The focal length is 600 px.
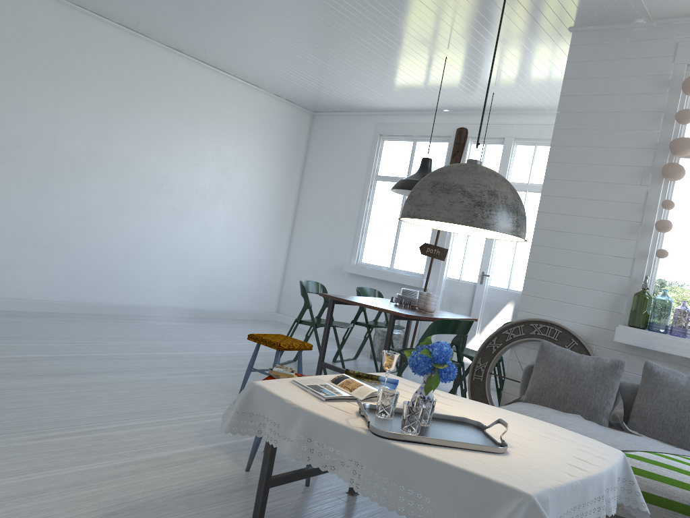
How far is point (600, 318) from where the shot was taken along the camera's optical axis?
16.0 ft

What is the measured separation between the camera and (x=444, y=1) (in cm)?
515

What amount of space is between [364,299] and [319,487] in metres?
3.17

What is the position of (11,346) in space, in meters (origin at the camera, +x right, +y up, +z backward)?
(-3.02, -0.69, -5.41)

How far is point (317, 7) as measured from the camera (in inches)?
229

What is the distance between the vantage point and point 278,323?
1014 cm

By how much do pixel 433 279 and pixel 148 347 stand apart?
13.3ft

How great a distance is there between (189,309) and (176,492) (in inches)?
239

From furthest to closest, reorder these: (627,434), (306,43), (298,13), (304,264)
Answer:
1. (304,264)
2. (306,43)
3. (298,13)
4. (627,434)

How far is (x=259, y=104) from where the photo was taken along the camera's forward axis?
30.9 ft

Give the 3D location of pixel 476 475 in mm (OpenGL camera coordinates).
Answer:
(457, -715, -2084)

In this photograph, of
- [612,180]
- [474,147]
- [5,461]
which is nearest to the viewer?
[5,461]

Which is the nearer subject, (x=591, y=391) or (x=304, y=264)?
(x=591, y=391)

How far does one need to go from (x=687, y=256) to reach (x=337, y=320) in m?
5.78

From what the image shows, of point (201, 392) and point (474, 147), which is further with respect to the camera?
point (474, 147)

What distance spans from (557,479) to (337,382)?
1.17 m

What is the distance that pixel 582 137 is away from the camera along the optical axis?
510 centimetres

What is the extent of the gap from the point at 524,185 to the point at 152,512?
21.1 feet

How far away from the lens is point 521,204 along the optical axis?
2.65 meters

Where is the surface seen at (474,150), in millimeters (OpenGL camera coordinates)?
(1828, 1687, -8421)

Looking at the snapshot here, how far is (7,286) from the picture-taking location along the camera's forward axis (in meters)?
6.96

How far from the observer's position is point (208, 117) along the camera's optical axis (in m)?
8.72

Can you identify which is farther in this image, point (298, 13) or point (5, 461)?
point (298, 13)
